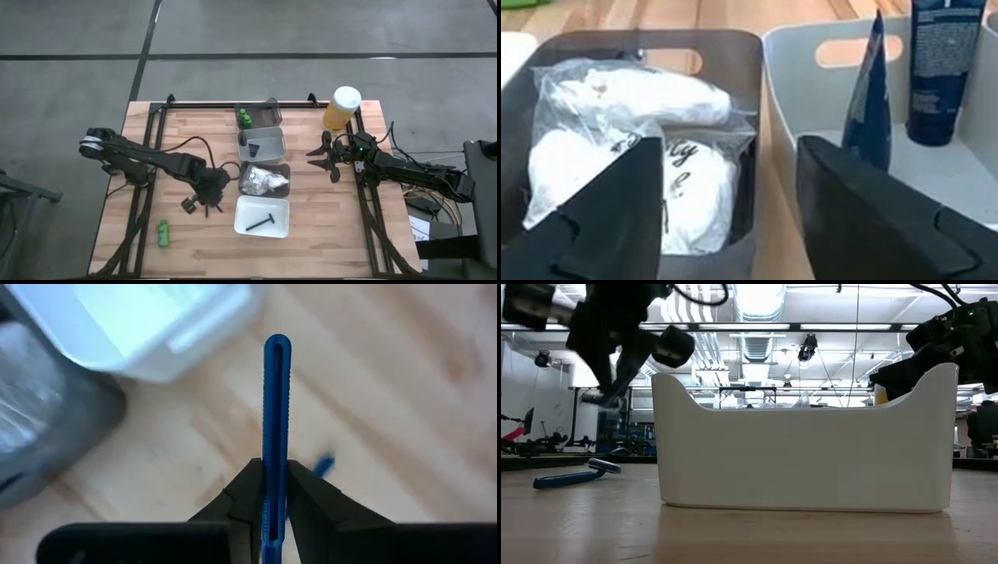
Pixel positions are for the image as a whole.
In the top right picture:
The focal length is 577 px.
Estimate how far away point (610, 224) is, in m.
0.072
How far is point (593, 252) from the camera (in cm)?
6.5
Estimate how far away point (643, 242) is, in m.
0.081
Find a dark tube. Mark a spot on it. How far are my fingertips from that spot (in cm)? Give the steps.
Where the fingertips would meet: at (741, 169), depth ≈ 10.9 cm
Dark tube: at (946, 62), depth ≈ 35.1 cm
Forward = object depth - fingertip depth = 35.1 - 10.9 = 24.2 cm
Right of the fingertips ≈ 14.9 cm
Down from the fingertips ≈ -2.4 cm
Straight-line distance = √(forward² + right² + down²) = √(24.2² + 14.9² + (-2.4)²) = 28.5 cm
